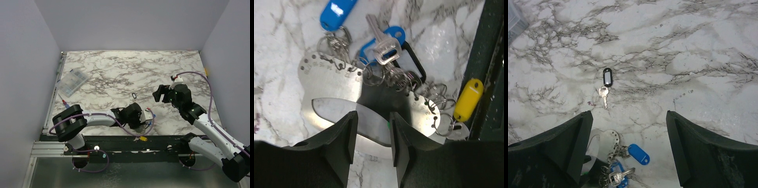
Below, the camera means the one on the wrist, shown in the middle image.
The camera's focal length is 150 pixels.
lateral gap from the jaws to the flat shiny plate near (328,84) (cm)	4.7 to the left
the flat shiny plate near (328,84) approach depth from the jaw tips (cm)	3.0
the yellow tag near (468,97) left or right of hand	right
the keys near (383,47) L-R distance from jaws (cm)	0.9 to the right
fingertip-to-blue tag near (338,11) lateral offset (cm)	3.3 to the left
